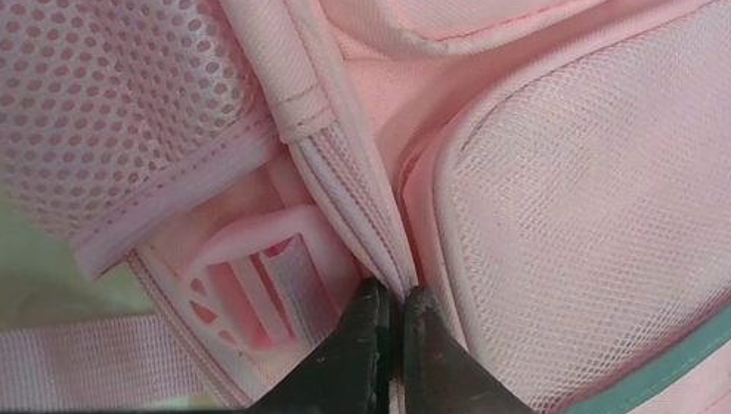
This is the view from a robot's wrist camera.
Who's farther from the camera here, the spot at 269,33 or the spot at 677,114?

Probably the spot at 677,114.

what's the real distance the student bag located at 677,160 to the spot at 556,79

Around 0.049 m.

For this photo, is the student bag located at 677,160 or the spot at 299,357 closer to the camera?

The spot at 299,357 is in front.

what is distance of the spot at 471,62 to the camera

Looks like 0.149 m.

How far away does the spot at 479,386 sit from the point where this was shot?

The depth is 0.086 m.

